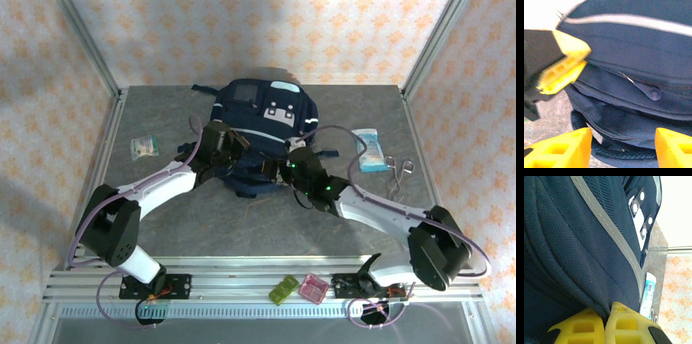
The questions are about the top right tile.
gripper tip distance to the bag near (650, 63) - 8 centimeters
